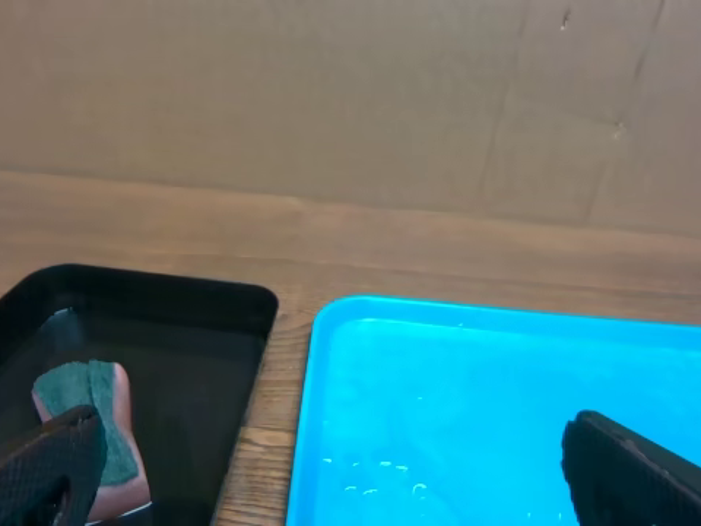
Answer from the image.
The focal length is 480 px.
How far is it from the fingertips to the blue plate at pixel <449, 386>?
~27 centimeters
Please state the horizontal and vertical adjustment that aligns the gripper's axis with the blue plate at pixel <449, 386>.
right: 8 centimeters / down: 16 centimeters
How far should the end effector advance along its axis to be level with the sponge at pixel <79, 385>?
~14 centimeters
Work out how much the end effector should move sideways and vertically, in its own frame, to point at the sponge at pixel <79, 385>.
left: 15 centimeters / down: 11 centimeters
